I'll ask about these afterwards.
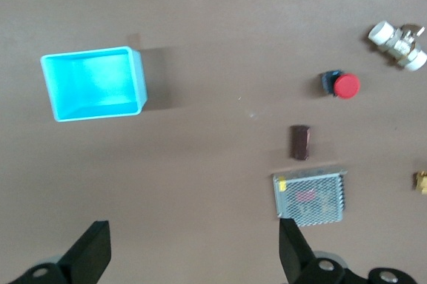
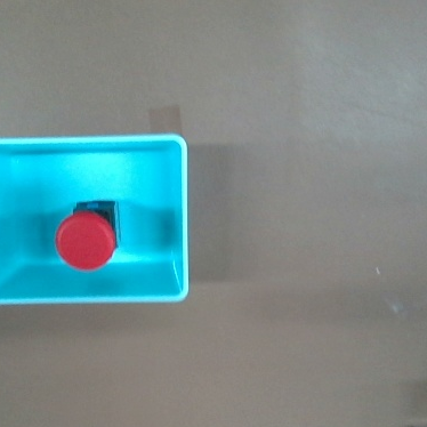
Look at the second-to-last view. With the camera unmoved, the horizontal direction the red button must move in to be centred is left.
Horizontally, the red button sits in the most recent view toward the left.
